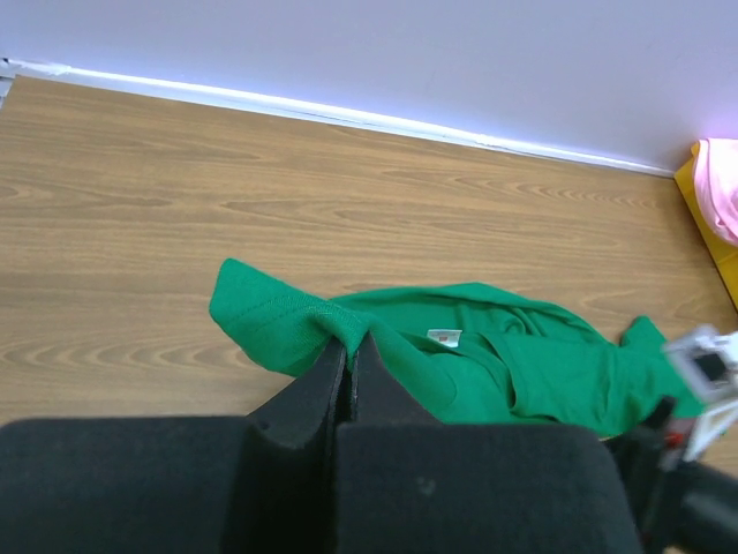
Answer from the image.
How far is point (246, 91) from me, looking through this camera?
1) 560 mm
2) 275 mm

1)

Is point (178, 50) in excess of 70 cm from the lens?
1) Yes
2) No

2)

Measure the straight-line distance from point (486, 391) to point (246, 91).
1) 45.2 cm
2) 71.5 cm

1)

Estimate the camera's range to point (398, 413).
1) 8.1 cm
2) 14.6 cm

1)

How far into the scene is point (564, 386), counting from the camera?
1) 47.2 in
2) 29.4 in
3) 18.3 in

3)

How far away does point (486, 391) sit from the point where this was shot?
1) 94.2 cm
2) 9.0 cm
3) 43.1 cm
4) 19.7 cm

3)

